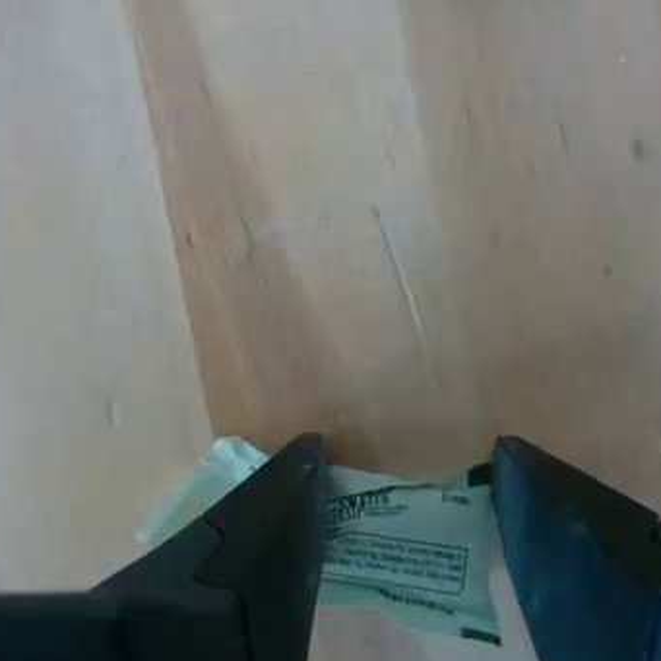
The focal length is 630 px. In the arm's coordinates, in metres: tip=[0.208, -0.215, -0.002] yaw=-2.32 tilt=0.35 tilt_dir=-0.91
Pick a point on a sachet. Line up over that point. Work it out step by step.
Sachet: pixel (398, 551)
Where the gripper would land: (412, 464)
Error right in the image ≈ -0.003 m
Error up in the image ≈ -0.014 m
Image right, in the arm's axes = (cos(yaw), sin(yaw)) = (cos(-2.32), sin(-2.32)) = (-0.681, -0.732)
Image up, in the arm's axes = (-sin(yaw), cos(yaw)) = (0.732, -0.681)
Move = error right × image right + error up × image up = -0.003 × (-0.681, -0.732) + (-0.014) × (0.732, -0.681) = (-0.008, 0.012) m
Goal = tip + move = (0.208, -0.215) + (-0.008, 0.012) = (0.200, -0.203) m
Distance to move = √((-0.008)² + 0.012²) = 0.014 m
Lined up before moving (within 0.02 m)? 0.014 < 0.02, so yes
